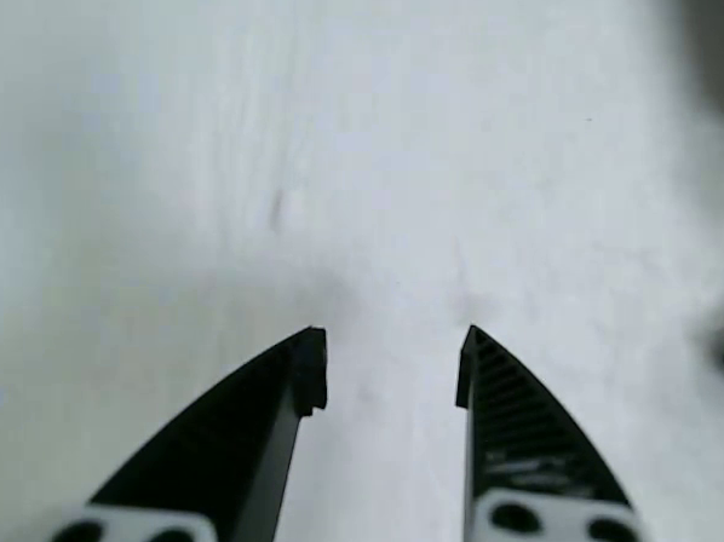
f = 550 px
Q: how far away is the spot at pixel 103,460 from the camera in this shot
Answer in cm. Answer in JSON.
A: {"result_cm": 17.9}
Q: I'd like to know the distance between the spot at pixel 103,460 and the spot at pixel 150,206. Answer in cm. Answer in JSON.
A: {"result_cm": 8.7}
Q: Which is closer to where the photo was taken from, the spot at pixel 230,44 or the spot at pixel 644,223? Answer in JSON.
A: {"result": "spot at pixel 644,223"}
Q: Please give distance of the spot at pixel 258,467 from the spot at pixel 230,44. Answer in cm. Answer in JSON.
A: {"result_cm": 17.0}
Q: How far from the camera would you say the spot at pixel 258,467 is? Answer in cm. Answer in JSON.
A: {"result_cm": 8.9}
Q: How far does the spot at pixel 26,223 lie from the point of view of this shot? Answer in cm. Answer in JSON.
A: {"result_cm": 19.9}
